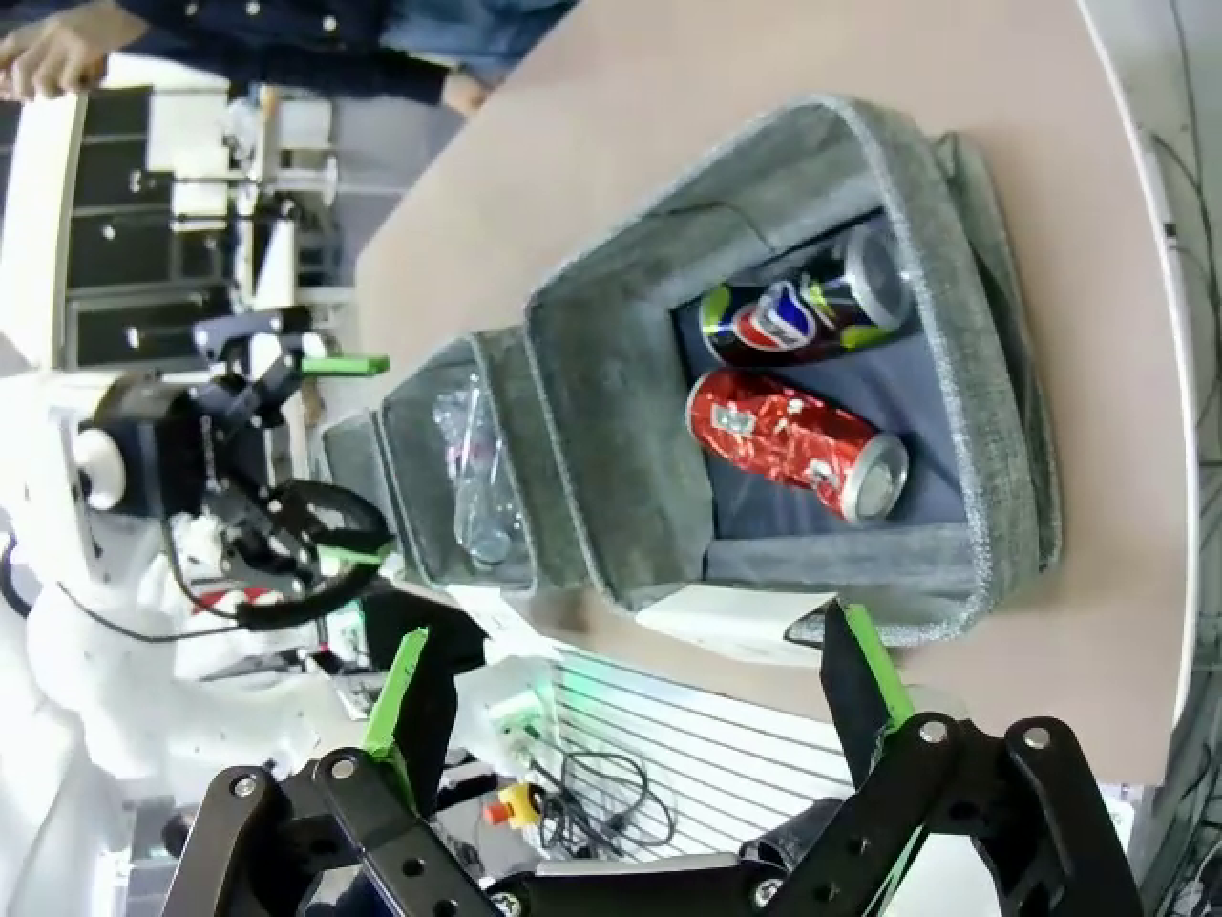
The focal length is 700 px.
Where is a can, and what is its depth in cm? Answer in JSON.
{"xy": [774, 430], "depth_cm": 36.6}
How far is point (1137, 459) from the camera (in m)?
0.24
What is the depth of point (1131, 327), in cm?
23.7
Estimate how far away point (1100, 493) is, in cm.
26.1
